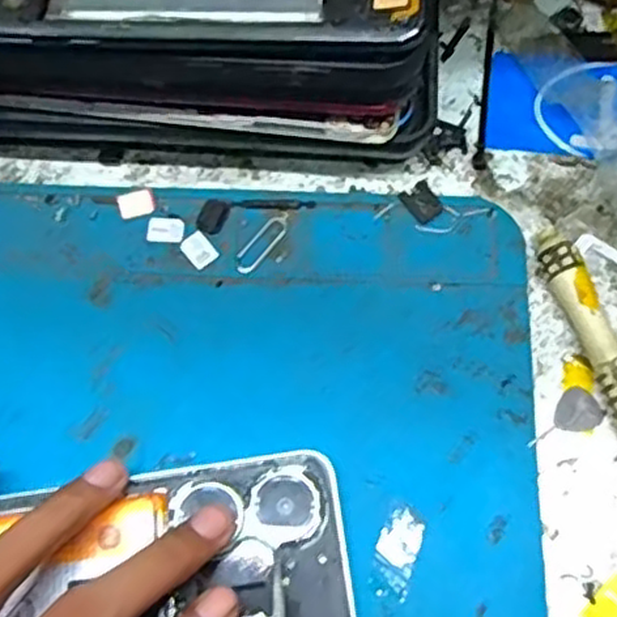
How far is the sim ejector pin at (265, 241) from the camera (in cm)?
27.5
